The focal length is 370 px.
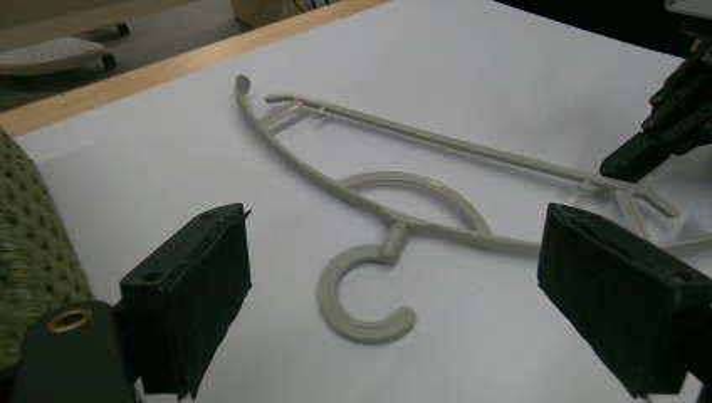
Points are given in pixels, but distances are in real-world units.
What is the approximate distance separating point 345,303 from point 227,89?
10.82 inches

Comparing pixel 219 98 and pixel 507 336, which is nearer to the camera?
pixel 507 336

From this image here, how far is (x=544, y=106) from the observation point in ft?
1.205

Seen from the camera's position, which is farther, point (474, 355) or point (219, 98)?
point (219, 98)

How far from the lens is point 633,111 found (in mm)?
360

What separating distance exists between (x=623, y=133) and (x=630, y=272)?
1.122ft

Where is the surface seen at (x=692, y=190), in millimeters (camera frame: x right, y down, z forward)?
(267, -9, 287)

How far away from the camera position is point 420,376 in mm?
195

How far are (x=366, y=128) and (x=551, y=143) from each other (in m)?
0.168

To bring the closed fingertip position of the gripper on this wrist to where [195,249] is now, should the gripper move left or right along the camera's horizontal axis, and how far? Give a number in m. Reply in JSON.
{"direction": "left", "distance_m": 0.042}

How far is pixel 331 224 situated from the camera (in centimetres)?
26.5

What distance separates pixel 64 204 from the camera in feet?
0.903

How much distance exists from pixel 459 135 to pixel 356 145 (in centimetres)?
9.6

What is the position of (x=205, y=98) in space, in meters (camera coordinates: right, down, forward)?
(-0.156, -0.106, 0.375)

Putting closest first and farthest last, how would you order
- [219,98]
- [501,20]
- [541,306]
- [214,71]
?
[541,306]
[219,98]
[214,71]
[501,20]

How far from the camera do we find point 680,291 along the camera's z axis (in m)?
0.060

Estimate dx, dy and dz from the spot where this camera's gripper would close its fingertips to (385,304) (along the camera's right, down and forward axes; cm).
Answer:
(0.8, 5.6, 10.9)

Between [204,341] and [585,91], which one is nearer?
[204,341]

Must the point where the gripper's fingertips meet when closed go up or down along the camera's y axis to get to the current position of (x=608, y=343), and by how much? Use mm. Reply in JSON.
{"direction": "down", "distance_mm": 22}

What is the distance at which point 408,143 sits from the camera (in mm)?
328

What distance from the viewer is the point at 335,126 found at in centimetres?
34.3

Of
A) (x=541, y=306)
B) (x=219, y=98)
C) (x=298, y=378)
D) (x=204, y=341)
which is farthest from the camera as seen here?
(x=219, y=98)

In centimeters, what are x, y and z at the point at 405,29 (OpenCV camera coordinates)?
(6.6, -23.2, 48.9)

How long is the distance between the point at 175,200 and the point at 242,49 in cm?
28.8

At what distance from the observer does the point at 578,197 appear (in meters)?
0.285

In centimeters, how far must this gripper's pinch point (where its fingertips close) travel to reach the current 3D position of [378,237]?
14.5

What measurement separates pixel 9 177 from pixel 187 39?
1.842m
